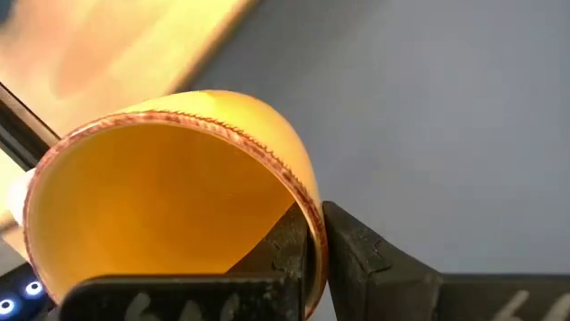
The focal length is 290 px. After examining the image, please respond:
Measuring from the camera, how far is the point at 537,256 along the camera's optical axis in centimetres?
22.8

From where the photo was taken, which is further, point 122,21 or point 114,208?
point 122,21

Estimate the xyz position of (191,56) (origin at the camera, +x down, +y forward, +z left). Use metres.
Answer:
(-0.071, 0.200, 0.064)

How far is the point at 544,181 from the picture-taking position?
21.3 cm

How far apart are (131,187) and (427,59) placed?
0.202 meters

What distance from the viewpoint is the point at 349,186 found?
24.0cm

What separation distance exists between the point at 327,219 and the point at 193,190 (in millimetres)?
67

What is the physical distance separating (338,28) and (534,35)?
12.9cm

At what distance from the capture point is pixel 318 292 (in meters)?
0.082

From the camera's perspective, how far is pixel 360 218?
24.6 cm

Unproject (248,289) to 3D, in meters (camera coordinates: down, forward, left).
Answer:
(0.016, 0.035, 0.004)

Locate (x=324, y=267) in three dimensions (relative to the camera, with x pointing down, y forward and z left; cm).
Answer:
(3.0, 8.1, -1.1)

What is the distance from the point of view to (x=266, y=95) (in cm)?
23.2

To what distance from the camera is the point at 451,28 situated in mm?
198

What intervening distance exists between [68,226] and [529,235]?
0.296m

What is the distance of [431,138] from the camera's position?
0.717 feet

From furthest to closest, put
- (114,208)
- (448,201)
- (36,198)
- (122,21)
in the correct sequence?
(448,201) > (122,21) > (114,208) > (36,198)

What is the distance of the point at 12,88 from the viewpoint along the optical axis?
9.08 inches

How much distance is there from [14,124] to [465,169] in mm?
364

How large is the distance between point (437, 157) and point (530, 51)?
9.0 centimetres

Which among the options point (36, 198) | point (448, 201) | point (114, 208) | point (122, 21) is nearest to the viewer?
point (36, 198)

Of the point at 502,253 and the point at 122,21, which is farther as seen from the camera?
the point at 502,253

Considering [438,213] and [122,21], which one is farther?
[438,213]
